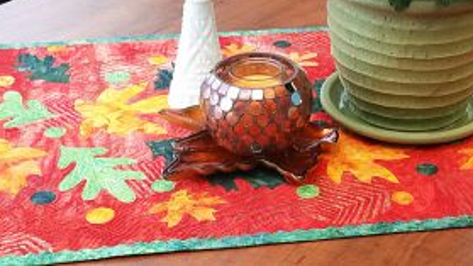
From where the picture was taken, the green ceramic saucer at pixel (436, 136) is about 5.9 feet away.
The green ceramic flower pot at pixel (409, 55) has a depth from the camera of 5.7 feet.
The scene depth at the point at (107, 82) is 6.3 feet.
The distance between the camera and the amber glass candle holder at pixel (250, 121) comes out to 5.5 feet.
